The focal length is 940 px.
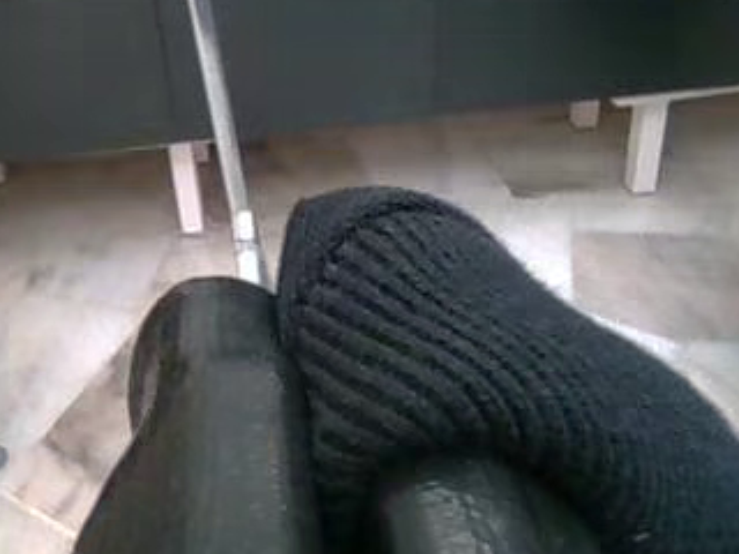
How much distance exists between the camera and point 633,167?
1599mm

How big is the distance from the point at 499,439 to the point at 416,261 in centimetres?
1.5

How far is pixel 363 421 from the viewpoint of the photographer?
0.067 metres

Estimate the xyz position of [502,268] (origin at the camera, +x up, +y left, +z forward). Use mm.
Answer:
(1, -10, 77)

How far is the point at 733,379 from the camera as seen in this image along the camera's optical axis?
4.140 feet

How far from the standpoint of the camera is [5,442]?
1.184m

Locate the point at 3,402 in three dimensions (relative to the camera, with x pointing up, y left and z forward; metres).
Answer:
(-0.175, 0.501, 1.246)

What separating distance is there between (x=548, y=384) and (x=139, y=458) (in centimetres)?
2.9

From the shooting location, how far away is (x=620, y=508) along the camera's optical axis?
7.0 centimetres

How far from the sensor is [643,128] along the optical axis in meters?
1.545

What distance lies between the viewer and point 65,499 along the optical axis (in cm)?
111.0

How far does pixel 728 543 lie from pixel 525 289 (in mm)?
24

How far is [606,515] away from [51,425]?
1.231 metres

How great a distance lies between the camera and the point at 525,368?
0.069 m

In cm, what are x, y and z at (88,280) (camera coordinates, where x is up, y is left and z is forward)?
(-0.7, 44.8, 147.3)

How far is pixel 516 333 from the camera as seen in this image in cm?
7.1
